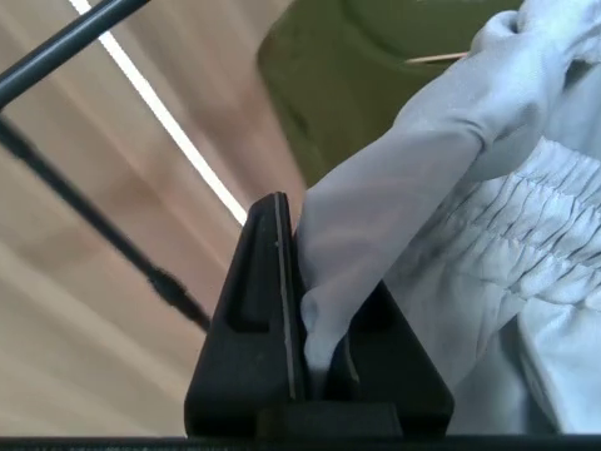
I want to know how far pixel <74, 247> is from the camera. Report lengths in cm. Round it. 76 centimetres
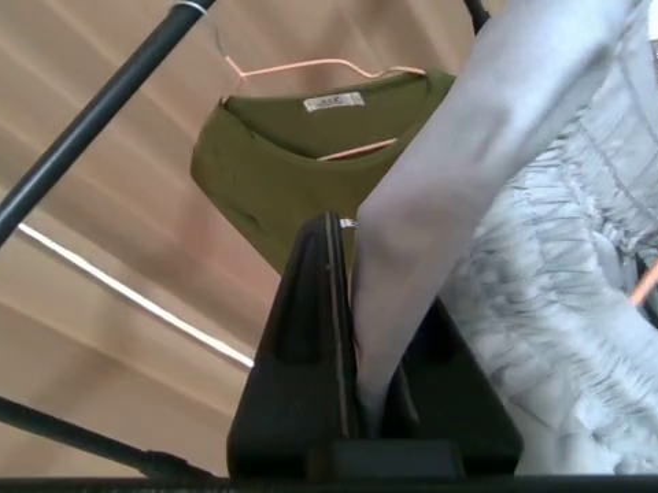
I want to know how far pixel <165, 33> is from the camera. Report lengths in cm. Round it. 39 centimetres
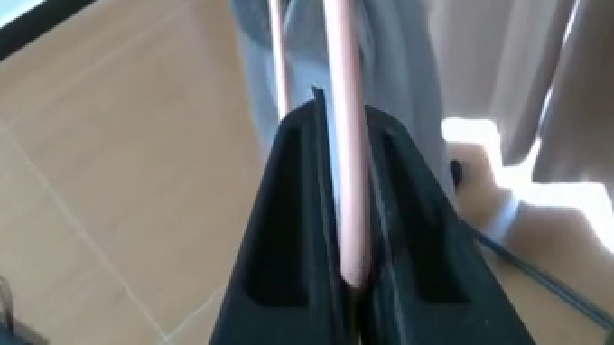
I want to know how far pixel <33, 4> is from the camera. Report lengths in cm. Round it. 182 centimetres
